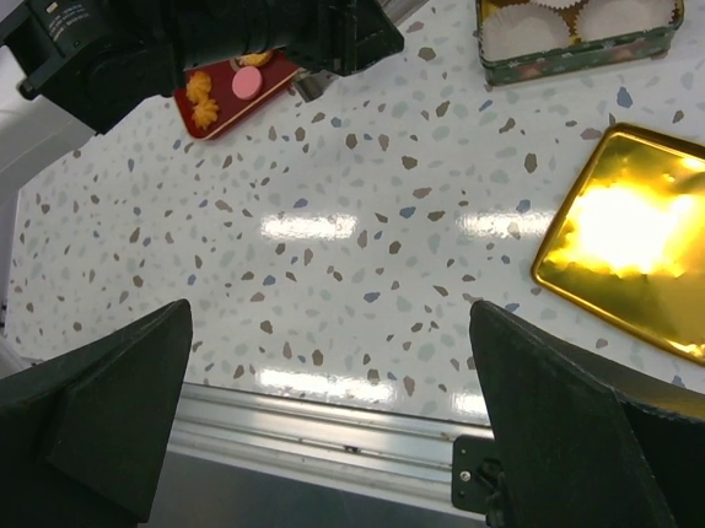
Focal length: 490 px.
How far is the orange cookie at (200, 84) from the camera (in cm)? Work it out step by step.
Physical span ≈ 4.4 cm
Edges: (191, 102), (206, 73)
Span in pixels = √((206 - 191)² + (102 - 73)²) = 33 px
Distance = focal length · physical span / span in pixels = 490 · 4.4 / 33 = 65.3 cm
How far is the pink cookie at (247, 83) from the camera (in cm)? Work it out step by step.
Physical span ≈ 4.6 cm
Edges: (247, 66), (247, 100)
Span in pixels = 100 - 66 = 34 px
Distance = focal length · physical span / span in pixels = 490 · 4.6 / 34 = 66.3 cm
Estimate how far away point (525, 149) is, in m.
0.496
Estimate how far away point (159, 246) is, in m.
0.678
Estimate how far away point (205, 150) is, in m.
0.663
